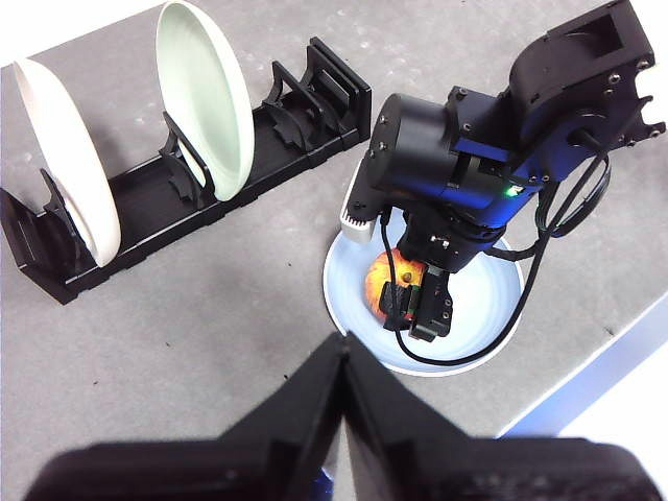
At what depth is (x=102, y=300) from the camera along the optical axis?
0.500m

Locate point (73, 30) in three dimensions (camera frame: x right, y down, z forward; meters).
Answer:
(-0.412, -0.339, 0.729)

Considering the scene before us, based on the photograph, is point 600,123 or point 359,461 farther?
point 600,123

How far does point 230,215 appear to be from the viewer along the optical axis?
0.550m

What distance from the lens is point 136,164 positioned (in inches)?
23.45

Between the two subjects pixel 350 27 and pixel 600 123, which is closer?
pixel 600 123

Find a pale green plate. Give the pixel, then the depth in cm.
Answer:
[205, 93], 51.7 cm

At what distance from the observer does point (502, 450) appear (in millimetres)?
55

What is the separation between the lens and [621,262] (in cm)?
50.4

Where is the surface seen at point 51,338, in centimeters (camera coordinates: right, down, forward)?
(-29.2, 8.8, 48.0)

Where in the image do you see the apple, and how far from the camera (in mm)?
(379, 284), 458 mm

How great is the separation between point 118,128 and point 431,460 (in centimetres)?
67.4

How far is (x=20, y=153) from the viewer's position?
2.000 feet

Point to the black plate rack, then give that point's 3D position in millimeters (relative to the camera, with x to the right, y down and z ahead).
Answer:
[261,166], at (-99, -104, 581)

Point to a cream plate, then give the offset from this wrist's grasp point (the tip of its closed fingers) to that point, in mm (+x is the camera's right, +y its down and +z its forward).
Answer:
[63,158], offset (-216, -102, 245)

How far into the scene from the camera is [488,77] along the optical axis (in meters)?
0.650

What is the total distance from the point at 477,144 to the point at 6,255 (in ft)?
1.719

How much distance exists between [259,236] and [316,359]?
0.436 m

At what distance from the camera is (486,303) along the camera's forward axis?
0.476 m

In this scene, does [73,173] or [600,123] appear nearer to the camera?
[600,123]

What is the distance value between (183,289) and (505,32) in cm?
57.5
